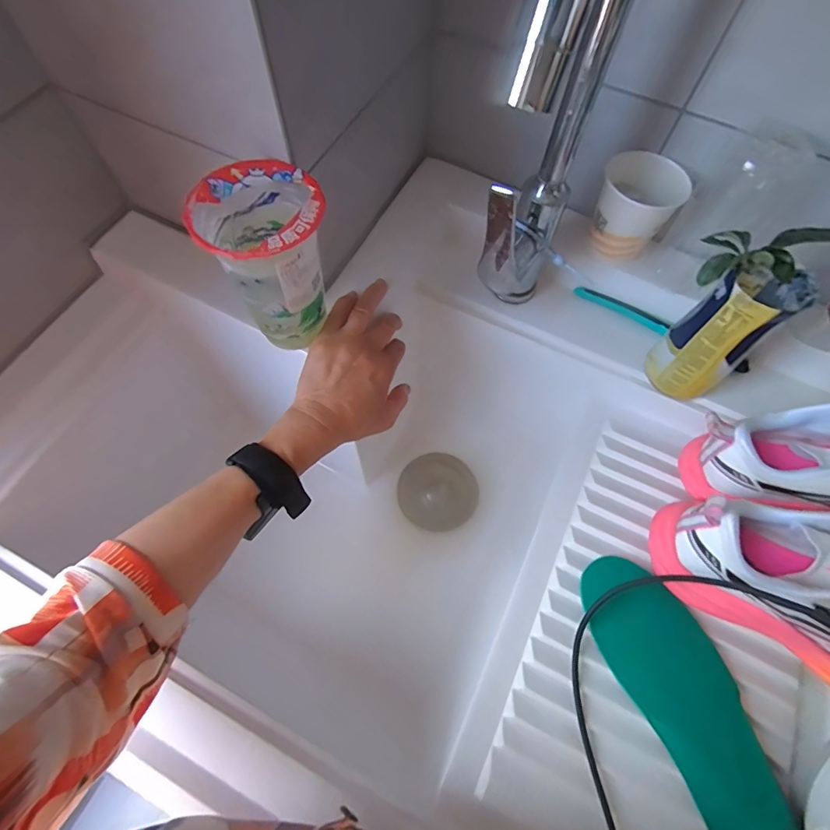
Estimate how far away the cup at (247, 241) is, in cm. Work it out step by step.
Edge pixels: (277, 159), (277, 347)
True size ~ 14.9 cm
Size in the image = 347 - 159 = 188 px
Focal length ~ 460 px
Distance from the camera = focal length * true size / size in the image = 460 * 14.9 / 188 = 36.5 cm
